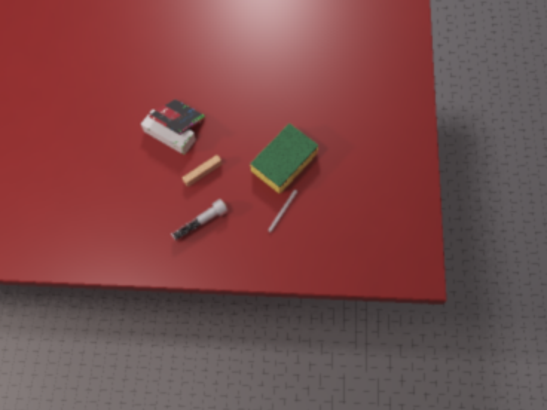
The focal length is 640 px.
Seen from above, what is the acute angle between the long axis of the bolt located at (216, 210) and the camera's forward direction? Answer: 60 degrees.
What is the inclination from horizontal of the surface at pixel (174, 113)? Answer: 33 degrees.
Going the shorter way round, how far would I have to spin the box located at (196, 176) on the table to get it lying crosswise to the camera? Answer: 36 degrees.
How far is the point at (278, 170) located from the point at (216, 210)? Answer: 0.121 metres.
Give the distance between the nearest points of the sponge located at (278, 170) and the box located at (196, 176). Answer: 0.051 metres.
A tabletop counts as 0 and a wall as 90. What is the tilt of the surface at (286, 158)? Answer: 0 degrees.
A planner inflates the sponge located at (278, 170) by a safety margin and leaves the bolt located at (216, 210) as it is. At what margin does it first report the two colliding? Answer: 0.074 metres.
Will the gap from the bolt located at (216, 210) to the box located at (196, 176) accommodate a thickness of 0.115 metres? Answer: No.
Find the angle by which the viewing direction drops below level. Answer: 69 degrees.
